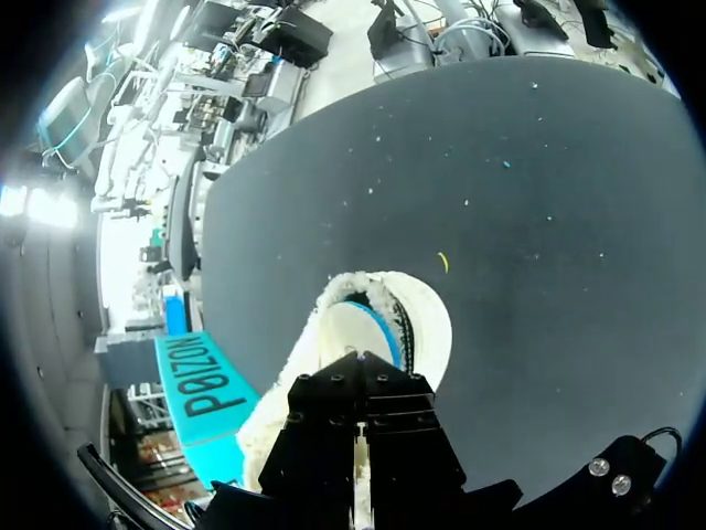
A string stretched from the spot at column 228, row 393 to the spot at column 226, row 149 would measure 304.3 cm.
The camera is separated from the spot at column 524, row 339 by 10.4 cm.
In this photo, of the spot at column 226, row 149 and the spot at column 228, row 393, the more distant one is the spot at column 226, row 149.
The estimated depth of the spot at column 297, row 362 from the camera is 13.0 cm.
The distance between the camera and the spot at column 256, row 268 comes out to 27.8 cm.
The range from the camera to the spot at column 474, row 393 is 12.0 cm.
